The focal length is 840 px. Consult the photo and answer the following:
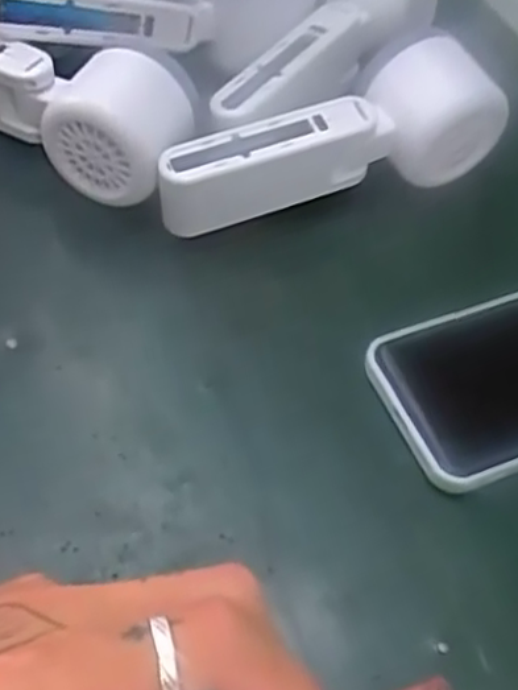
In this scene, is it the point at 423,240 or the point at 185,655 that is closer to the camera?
the point at 185,655

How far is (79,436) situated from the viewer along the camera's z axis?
1.058ft

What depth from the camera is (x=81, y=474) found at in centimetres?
31.3

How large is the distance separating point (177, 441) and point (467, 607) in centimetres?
12.3

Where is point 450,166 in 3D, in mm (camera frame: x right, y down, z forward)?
(93, -87, 415)

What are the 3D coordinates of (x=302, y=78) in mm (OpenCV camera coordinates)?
(20, -124, 397)

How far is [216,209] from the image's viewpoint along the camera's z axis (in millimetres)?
380

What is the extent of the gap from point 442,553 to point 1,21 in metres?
0.296

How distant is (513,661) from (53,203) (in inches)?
10.78

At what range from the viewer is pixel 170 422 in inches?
13.01

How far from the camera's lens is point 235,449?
0.328m

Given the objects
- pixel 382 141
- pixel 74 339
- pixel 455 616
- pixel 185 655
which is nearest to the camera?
pixel 185 655

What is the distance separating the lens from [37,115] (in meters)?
0.384

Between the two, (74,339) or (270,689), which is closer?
(270,689)

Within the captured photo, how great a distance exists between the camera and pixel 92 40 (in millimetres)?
396

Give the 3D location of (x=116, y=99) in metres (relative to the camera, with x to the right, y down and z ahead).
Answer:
(-0.059, -0.102, 0.352)

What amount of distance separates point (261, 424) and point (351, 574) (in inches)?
2.75

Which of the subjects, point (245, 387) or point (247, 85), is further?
point (247, 85)

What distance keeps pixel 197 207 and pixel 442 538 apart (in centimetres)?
17.7

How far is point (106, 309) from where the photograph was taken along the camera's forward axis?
35.5 centimetres

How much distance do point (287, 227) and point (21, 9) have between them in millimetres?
154

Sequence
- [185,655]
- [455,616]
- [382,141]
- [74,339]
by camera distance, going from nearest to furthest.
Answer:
[185,655] → [455,616] → [74,339] → [382,141]

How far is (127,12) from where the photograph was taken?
1.293 ft
